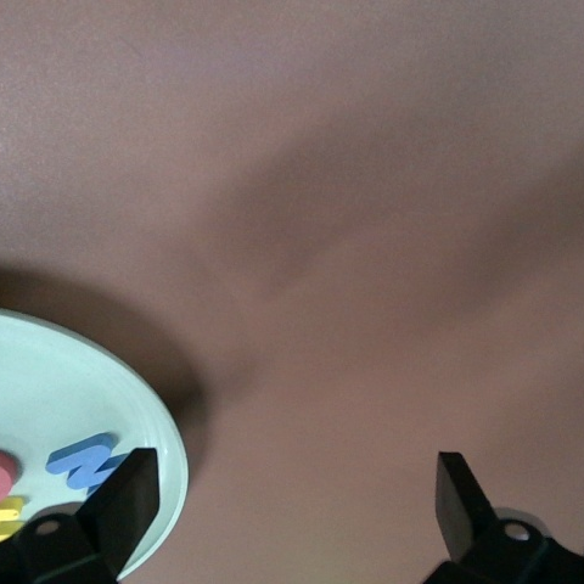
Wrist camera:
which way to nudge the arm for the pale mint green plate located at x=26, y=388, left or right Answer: Left!
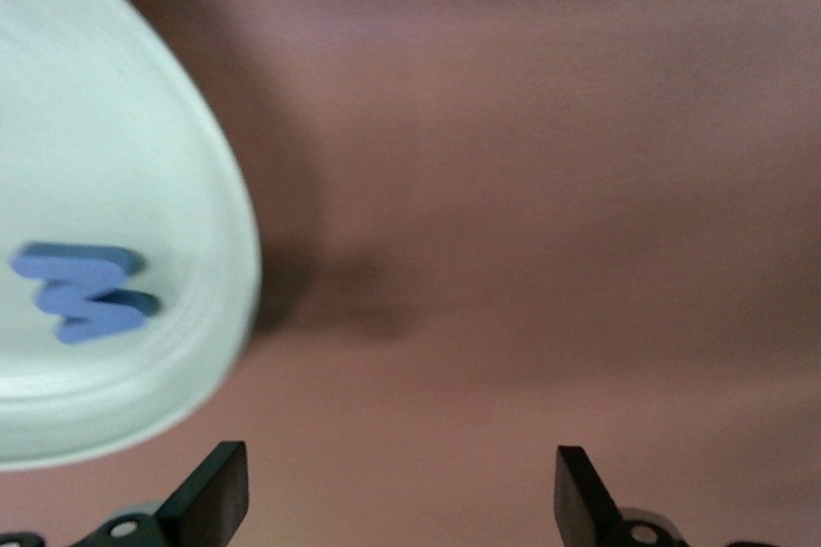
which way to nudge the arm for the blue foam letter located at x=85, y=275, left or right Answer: Left!
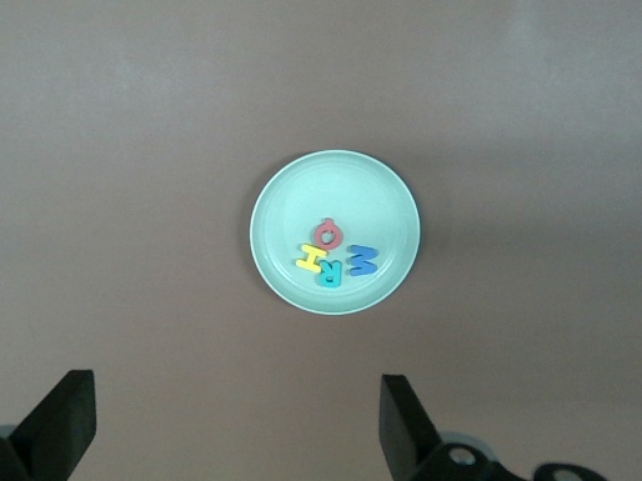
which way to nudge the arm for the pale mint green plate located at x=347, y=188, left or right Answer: Right!
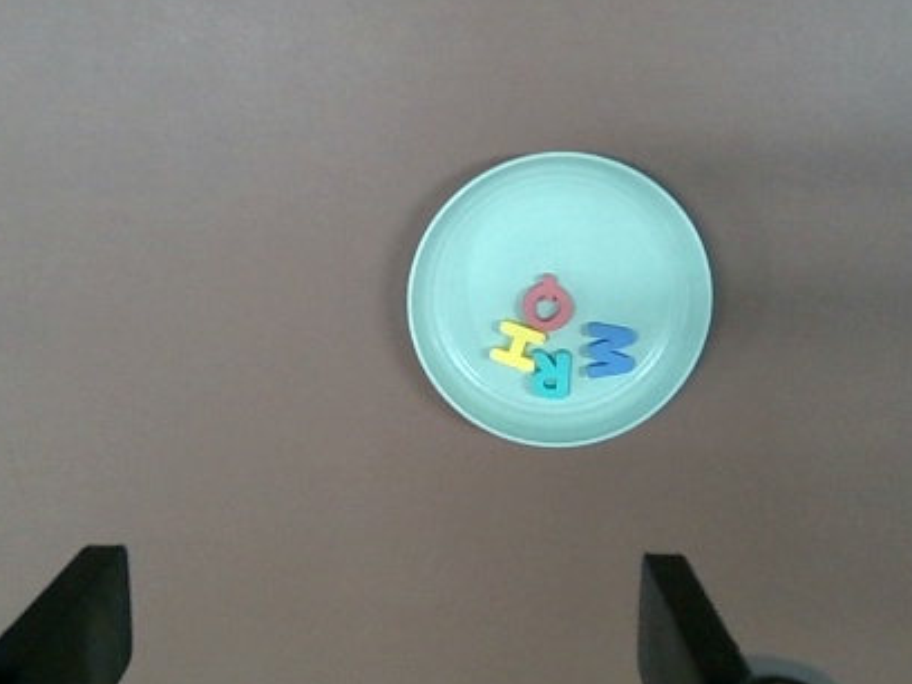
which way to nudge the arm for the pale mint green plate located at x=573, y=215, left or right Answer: Right!
